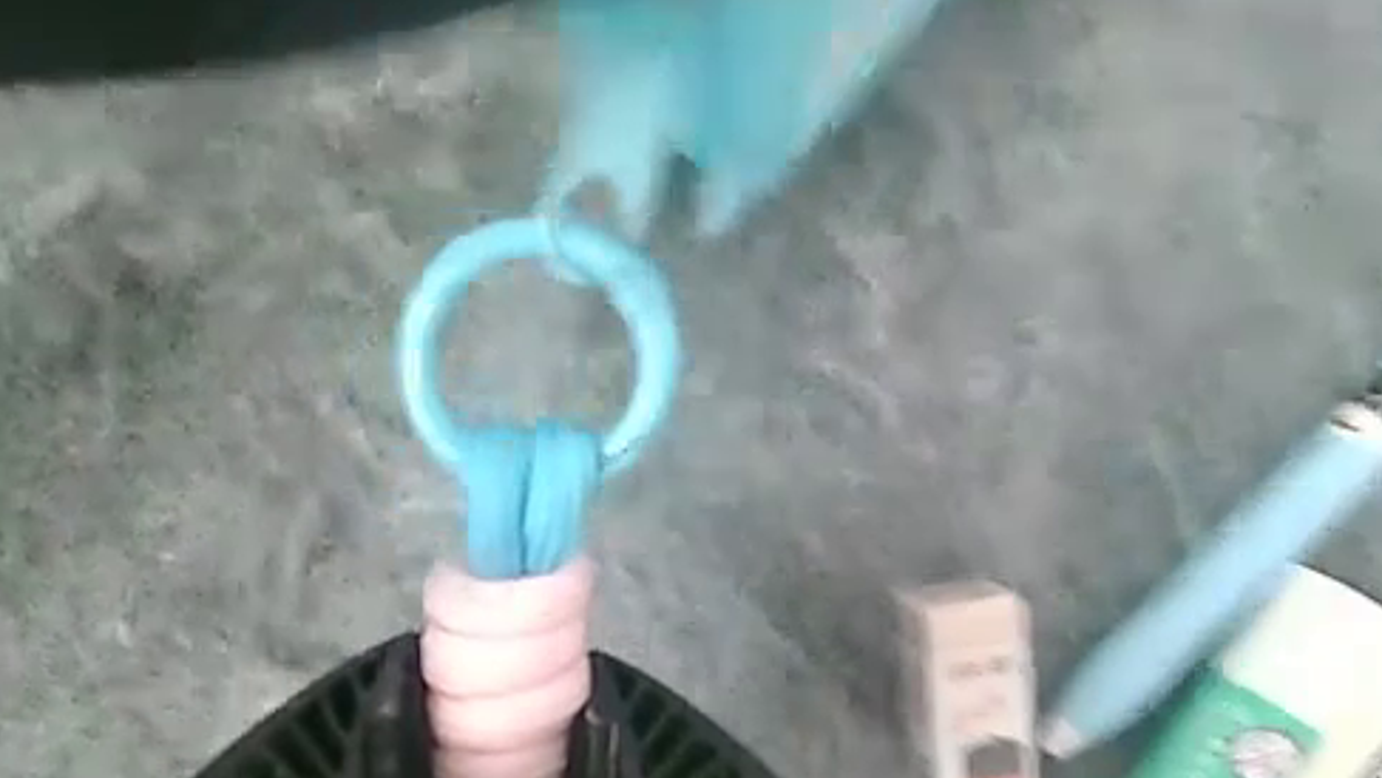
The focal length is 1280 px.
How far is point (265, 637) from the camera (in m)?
0.202
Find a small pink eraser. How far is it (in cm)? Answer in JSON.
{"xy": [966, 634], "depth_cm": 20.1}
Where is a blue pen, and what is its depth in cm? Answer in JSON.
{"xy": [1369, 430], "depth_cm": 21.8}
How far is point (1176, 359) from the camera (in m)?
0.217
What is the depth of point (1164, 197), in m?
0.215
